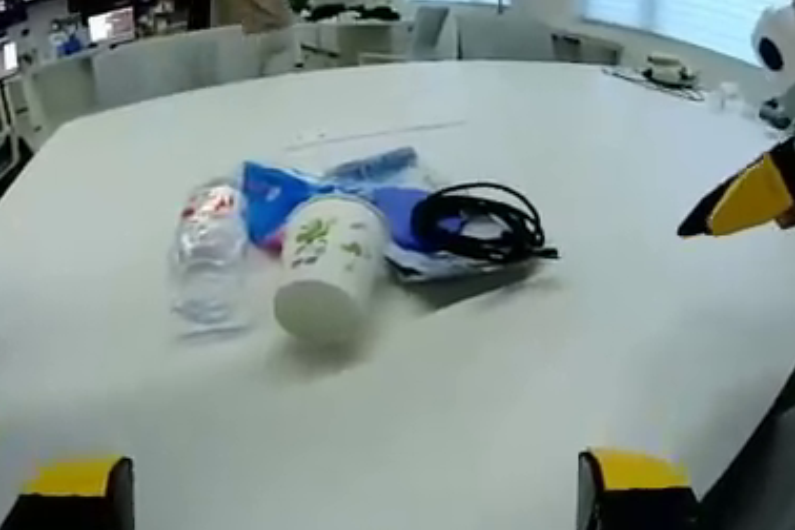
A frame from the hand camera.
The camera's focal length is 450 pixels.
Q1. How far is the paper cup from where the picture was taken? Answer in centimetres. Return JSON.
A1. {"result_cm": 26.5}

Q2. The paper cup — how wide is it in reality? Answer in centimetres. Return JSON.
A2. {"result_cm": 5.7}

Q3. Estimate the physical length of the paper cup from the picture. Answer in centimetres. Return JSON.
A3. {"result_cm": 9.9}

